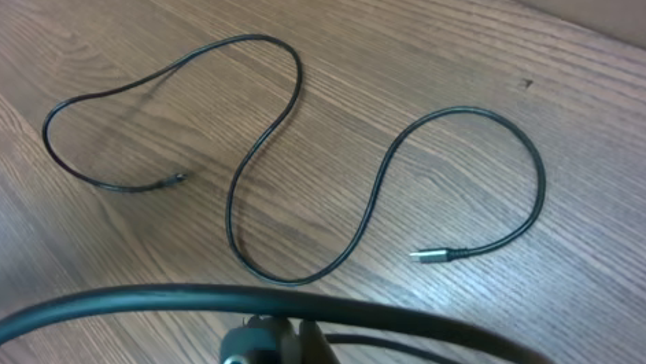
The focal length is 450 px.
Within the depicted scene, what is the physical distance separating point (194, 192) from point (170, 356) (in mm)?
152

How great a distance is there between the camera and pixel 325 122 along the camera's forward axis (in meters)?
0.415

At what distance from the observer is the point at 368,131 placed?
0.401 metres

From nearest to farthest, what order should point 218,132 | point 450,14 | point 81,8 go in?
point 450,14 → point 218,132 → point 81,8

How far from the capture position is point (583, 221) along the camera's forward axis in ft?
1.093

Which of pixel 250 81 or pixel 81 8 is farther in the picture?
pixel 81 8

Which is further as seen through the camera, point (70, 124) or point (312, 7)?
point (70, 124)

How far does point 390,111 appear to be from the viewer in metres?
0.400

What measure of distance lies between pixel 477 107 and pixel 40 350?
1.574 ft

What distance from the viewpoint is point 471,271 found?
1.130 ft

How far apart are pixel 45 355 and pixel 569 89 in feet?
1.765

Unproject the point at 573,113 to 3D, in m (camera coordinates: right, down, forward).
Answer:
(0.194, -0.053, 0.357)

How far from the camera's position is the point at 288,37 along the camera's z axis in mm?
455

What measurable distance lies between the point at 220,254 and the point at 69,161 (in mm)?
235

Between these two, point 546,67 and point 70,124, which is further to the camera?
point 70,124

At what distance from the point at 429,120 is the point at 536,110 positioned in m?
0.082

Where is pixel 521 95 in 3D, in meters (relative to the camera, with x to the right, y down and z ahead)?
(0.161, -0.071, 0.372)

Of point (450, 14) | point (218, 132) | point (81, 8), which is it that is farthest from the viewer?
point (81, 8)

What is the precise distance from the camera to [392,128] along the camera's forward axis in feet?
1.296

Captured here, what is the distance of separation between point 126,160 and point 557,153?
410 millimetres

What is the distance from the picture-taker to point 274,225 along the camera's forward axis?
0.399m

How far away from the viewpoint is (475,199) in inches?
14.11

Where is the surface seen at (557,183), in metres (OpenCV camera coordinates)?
(0.176, 0.001, 0.345)
